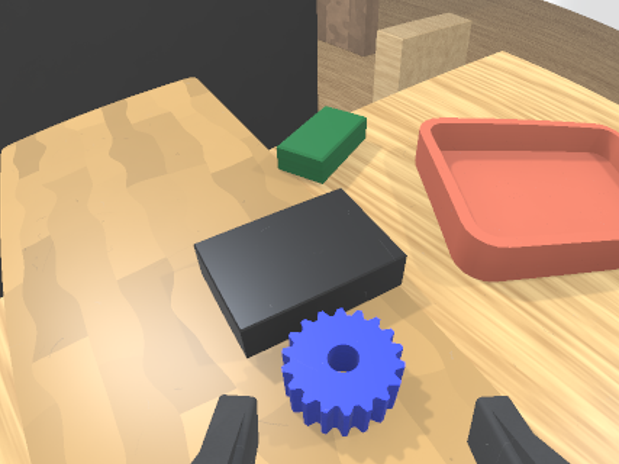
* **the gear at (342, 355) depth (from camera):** 188mm
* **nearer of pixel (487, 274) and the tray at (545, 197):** Pixel (487, 274)
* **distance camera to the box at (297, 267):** 211mm
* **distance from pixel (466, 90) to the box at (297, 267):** 280mm
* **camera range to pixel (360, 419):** 169mm
